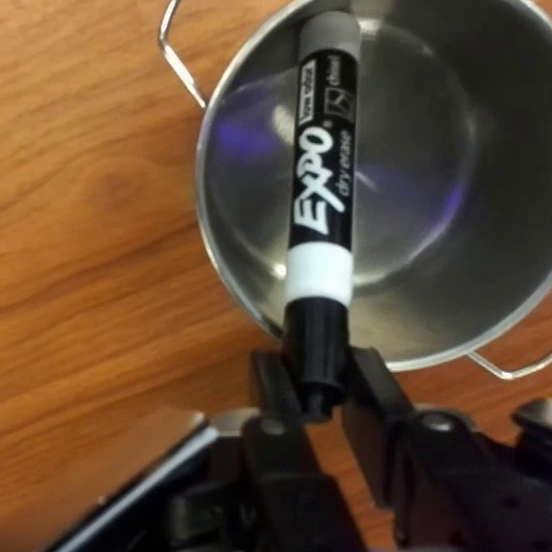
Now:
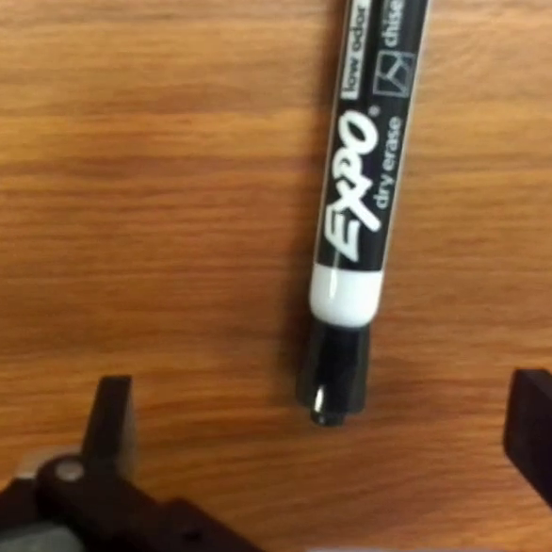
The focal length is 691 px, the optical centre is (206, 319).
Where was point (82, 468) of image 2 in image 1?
on the gripper
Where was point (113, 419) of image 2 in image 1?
on the gripper
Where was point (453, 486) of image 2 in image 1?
out of view
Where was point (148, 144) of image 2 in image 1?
out of view
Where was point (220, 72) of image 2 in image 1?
out of view
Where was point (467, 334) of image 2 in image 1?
out of view
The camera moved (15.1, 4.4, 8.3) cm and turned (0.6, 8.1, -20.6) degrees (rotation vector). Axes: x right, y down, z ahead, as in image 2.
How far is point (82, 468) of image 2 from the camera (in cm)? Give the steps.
Match in image 1: it moves with the camera, so can't triangulate
Depth: about 11.5 cm
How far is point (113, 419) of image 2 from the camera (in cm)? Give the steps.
Match in image 1: it moves with the camera, so can't triangulate
Depth: about 13.4 cm
